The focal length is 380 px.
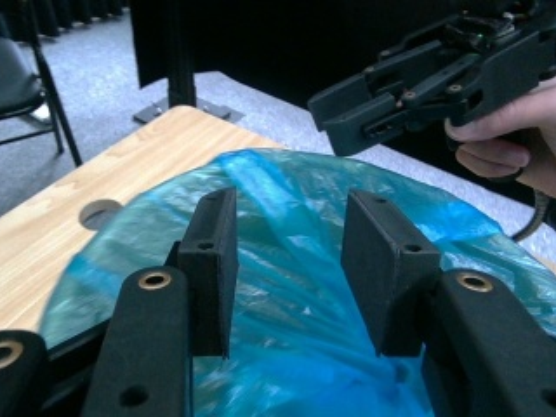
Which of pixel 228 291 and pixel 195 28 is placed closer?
pixel 228 291

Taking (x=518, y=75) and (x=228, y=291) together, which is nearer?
(x=228, y=291)

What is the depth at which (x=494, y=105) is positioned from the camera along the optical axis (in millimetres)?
205

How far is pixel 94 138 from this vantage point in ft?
4.642

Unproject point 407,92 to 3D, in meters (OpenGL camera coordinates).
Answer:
(0.070, 0.063, -0.209)

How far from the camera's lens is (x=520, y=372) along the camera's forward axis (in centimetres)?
5.0

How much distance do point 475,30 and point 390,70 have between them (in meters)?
0.048

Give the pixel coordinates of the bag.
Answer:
(289, 348)

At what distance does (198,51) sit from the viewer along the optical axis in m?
1.441

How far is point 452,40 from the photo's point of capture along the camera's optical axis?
22.5 cm

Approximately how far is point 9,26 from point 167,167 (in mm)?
1764

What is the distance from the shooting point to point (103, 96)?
63.89 inches

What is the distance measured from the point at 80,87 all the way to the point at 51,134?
37.4cm

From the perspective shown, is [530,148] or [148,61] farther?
[148,61]

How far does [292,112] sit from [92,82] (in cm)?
94.4

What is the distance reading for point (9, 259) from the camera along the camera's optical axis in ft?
1.192

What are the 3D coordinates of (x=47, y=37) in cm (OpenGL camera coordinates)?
(-124.6, 92.7, -194.6)

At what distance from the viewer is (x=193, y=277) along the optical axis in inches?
2.94
